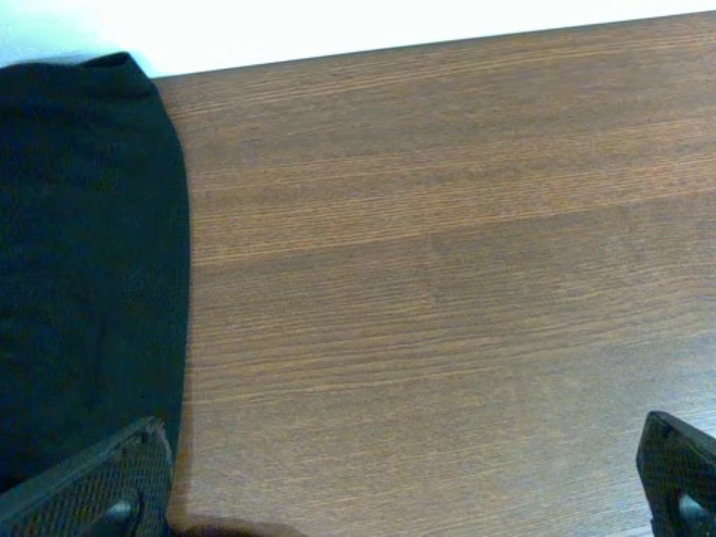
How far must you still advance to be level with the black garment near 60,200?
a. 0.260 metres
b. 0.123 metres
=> a
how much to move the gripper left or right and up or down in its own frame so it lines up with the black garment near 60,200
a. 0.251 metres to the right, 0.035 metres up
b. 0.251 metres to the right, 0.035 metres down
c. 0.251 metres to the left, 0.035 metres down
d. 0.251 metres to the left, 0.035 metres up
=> c
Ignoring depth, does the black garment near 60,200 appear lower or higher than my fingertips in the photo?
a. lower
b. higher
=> b
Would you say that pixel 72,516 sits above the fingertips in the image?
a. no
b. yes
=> a
